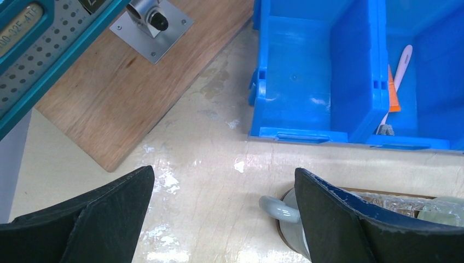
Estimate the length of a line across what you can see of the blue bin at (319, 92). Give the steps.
Actual span ~ 16.4 cm
Edges: (255, 71), (386, 71)
Span in pixels = 386 - 255 = 131 px
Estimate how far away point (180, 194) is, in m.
0.36
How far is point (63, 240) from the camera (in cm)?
7.0
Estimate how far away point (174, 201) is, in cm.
36.3
